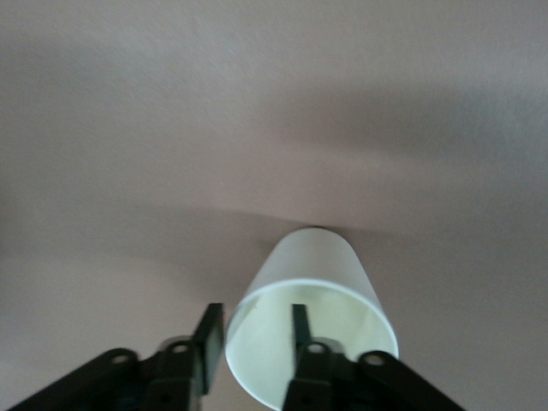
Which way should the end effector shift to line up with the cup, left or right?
right
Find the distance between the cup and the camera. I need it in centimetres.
14.6 cm
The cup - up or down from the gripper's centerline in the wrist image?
up
